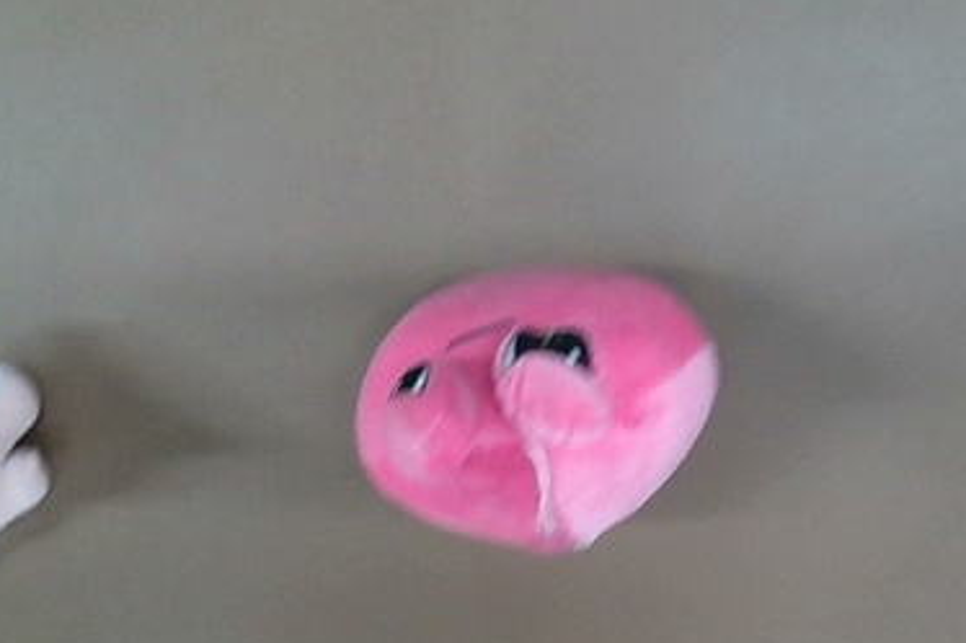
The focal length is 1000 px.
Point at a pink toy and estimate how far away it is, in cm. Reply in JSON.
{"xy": [533, 401], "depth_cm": 41.9}
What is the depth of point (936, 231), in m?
0.560
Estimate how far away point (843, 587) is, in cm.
61.4
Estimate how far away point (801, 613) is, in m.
0.621
